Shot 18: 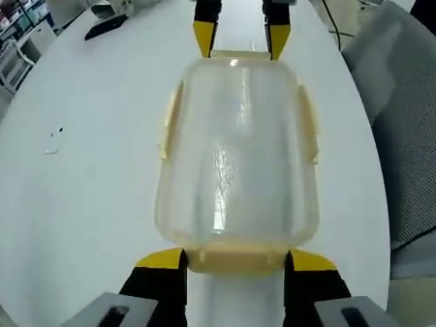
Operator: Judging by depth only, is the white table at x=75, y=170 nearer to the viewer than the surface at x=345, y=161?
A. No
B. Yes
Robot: A
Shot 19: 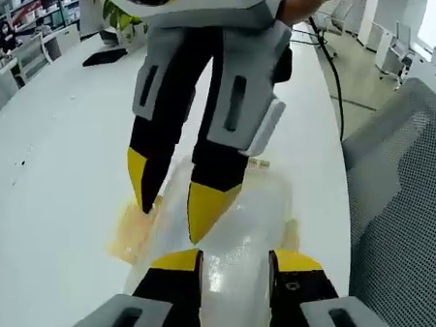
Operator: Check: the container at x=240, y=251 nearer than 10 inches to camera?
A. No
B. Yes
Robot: B
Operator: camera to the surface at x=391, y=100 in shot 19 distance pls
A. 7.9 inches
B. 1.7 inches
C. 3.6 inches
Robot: A
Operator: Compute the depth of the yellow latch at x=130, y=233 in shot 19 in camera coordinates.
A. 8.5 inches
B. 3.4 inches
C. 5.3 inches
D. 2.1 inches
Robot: A
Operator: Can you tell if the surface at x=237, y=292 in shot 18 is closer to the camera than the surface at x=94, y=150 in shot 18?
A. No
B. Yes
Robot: B
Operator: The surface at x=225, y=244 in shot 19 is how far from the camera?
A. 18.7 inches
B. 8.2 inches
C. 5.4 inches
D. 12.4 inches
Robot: B
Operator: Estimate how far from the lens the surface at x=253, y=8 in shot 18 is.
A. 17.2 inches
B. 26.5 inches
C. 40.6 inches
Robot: A
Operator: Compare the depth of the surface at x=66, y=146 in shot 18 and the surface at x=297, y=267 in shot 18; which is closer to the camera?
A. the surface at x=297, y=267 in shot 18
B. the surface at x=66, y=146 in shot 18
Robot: A
